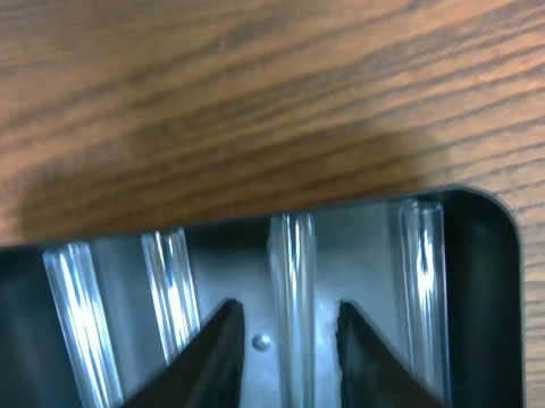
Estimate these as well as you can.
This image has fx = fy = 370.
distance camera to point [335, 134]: 0.15 m
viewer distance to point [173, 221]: 0.16 m
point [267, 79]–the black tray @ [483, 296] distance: 0.12 m
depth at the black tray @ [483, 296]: 0.13 m
